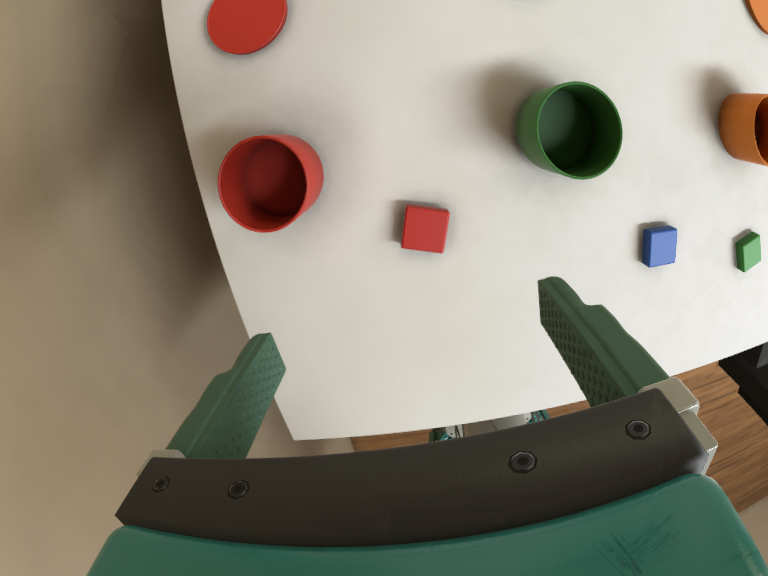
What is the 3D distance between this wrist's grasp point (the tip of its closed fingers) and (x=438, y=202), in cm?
16.5

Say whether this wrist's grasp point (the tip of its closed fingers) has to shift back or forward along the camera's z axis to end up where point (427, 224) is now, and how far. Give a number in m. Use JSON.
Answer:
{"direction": "forward", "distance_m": 0.132}

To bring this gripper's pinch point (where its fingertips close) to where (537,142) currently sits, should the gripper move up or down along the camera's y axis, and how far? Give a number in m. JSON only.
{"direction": "up", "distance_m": 0.111}

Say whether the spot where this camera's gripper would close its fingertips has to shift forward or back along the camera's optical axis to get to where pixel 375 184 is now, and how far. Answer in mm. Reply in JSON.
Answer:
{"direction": "forward", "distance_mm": 136}

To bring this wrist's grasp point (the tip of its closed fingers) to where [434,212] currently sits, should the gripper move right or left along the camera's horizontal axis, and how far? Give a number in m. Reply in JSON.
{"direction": "right", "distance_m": 0.030}

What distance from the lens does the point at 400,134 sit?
271 millimetres

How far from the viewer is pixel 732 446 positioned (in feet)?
5.25

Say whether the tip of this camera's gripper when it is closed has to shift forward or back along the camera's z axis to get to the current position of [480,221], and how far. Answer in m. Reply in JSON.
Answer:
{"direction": "forward", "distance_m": 0.142}

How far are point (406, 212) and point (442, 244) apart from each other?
0.04 metres

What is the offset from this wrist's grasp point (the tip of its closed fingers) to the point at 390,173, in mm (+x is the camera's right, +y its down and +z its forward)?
(-3, -105, 131)

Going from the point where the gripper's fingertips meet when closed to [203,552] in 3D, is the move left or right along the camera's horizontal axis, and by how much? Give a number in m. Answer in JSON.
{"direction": "left", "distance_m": 0.038}

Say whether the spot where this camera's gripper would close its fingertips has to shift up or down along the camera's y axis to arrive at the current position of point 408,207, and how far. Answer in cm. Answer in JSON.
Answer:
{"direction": "up", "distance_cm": 7.7}

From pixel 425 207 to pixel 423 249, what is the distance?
1.28 inches

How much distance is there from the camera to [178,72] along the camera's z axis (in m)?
0.25

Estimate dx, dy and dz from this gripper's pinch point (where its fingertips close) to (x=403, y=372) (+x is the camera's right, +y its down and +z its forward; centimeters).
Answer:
(1.0, 6.4, 20.3)

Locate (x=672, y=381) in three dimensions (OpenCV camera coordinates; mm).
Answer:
(67, 22, 68)

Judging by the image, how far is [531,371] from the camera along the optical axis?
348mm

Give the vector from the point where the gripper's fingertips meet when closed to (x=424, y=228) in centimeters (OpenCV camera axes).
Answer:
(2.3, -6.2, 13.3)

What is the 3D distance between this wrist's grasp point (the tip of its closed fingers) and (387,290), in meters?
0.17

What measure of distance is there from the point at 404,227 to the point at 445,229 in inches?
1.24
